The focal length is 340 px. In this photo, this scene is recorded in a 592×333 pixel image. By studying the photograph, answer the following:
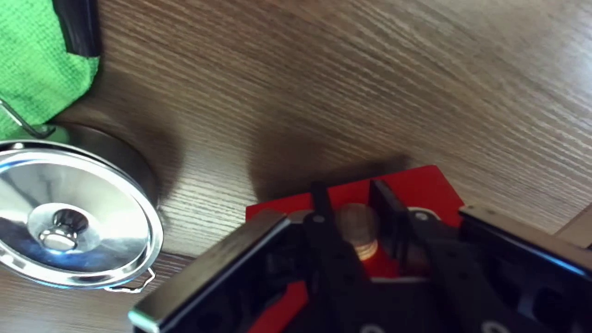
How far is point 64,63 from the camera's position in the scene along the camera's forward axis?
0.540ft

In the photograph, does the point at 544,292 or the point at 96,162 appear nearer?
the point at 544,292

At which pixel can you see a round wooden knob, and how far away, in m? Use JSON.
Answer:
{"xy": [357, 224], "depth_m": 0.159}

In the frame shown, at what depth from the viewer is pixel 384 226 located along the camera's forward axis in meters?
0.144

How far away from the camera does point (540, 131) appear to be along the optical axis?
21.7 cm

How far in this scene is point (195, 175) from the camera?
217mm

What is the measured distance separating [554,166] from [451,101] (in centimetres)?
9.9

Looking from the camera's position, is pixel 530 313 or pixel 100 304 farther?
pixel 100 304

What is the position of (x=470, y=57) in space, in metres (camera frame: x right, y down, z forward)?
(0.096, -0.061, 0.187)

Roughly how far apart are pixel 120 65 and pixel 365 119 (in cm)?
13.7

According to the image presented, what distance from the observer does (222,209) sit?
23.5 cm

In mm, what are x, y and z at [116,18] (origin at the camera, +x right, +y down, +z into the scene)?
(-87, -72, 164)

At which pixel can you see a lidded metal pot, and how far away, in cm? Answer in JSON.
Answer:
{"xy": [69, 221], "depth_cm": 17.6}

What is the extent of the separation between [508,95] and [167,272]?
10.51 inches

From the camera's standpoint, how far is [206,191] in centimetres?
22.6

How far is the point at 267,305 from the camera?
0.114m

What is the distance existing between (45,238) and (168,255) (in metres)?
0.091

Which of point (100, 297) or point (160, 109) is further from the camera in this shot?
point (100, 297)

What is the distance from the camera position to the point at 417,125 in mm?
208
